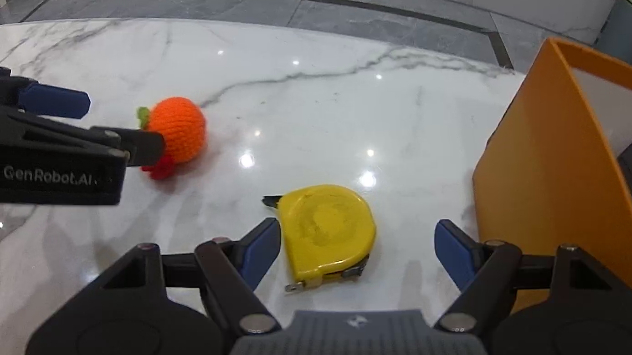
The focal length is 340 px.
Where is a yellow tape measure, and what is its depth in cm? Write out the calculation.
Position in the image: (326, 231)
Edges: (320, 184), (335, 279)
Apparent span = √((335 − 320)² + (279 − 184)²) = 96 px
Physical span ≈ 5.2 cm
Distance from the camera = focal length × physical span / apparent span = 340 × 5.2 / 96 = 18.4 cm
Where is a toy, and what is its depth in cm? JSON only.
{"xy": [180, 131], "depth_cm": 18.4}
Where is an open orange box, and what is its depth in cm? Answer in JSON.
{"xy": [547, 179], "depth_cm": 13.4}
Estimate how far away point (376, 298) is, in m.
0.169
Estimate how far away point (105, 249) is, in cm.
15.7
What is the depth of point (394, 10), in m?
1.217
